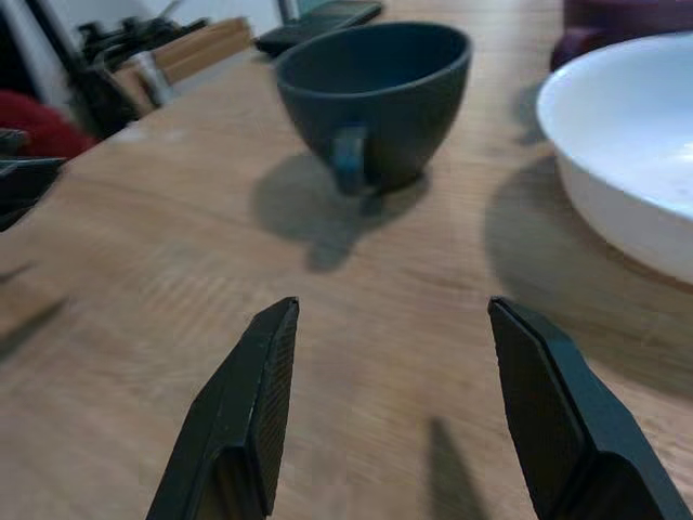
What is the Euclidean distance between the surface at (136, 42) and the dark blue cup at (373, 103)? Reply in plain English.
It's about 785 millimeters.

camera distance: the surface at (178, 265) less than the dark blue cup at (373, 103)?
no

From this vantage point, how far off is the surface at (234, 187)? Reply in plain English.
Looks like 241 millimeters.

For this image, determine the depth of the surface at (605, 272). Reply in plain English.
That's 153 millimeters.

